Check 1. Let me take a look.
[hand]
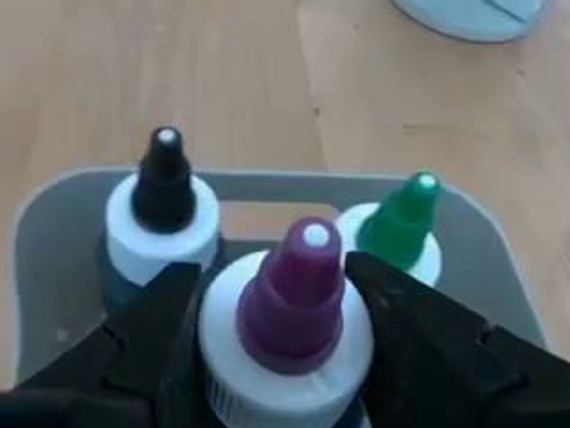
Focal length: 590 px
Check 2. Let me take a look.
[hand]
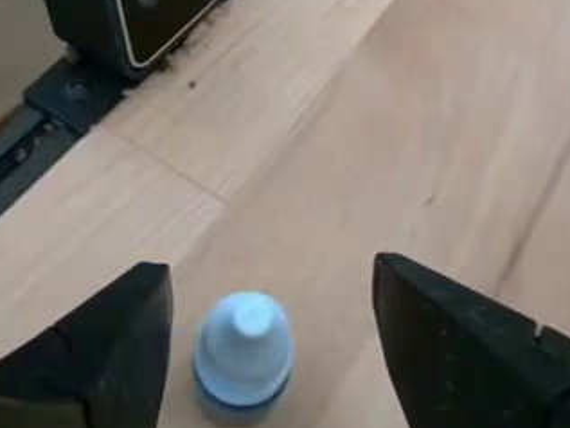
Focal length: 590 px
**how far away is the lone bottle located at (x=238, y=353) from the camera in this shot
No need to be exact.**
12 centimetres

